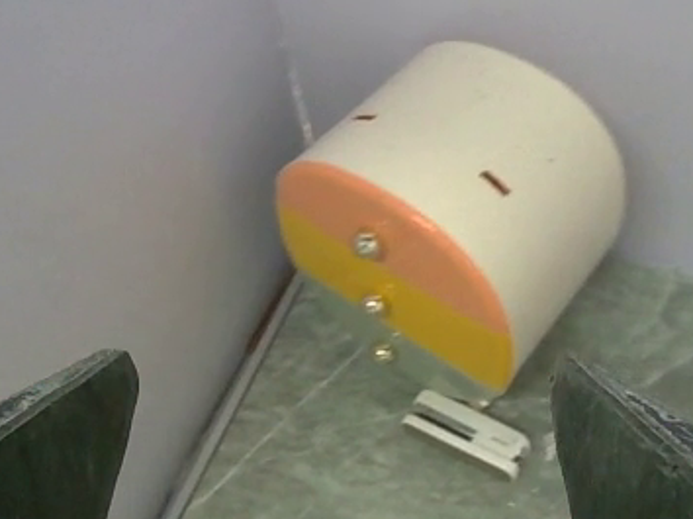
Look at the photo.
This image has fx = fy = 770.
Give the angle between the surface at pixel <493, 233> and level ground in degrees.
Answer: 38 deg
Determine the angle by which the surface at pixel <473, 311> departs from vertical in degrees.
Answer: 3 deg
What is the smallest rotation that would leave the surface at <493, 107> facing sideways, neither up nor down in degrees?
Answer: 82 deg
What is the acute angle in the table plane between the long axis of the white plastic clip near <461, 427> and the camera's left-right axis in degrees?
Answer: 32 deg
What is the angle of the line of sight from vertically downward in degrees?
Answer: 37 deg
